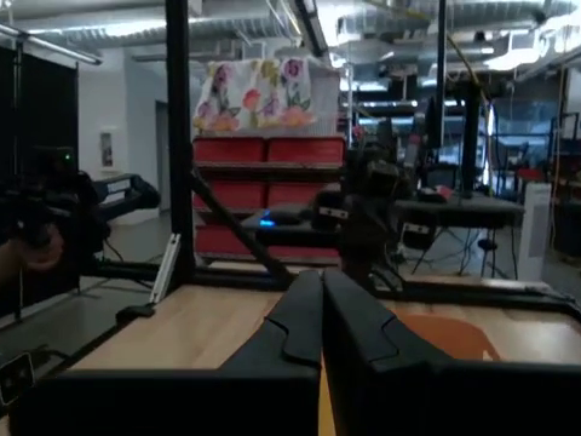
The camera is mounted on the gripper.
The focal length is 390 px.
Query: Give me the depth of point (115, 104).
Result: It's 462.0 cm away.
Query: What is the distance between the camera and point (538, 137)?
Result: I'd estimate 452.5 cm.
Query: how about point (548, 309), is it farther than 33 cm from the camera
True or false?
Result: True
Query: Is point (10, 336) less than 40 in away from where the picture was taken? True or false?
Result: False
